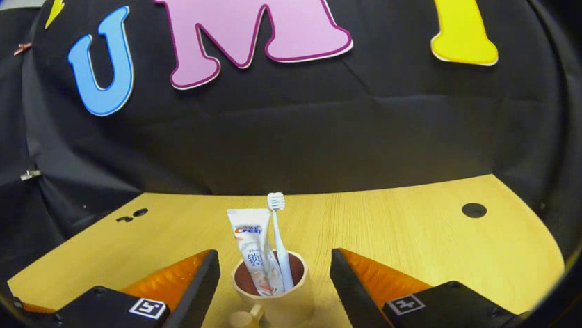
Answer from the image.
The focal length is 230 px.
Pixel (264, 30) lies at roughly 319 mm from the camera.
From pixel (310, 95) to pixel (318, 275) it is 330 mm.
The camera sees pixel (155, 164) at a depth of 546 mm.
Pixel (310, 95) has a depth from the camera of 380 mm.
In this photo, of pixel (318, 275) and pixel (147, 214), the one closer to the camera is pixel (318, 275).
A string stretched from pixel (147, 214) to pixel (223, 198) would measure 231 mm.
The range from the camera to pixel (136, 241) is 382 mm.
